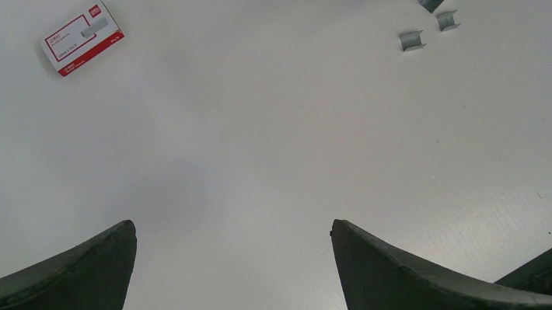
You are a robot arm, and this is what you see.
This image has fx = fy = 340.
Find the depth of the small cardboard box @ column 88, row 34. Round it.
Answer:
Depth: 30 cm.
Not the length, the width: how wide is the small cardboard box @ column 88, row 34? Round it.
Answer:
About 4 cm across.
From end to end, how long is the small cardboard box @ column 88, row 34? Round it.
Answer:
It measures roughly 7 cm.
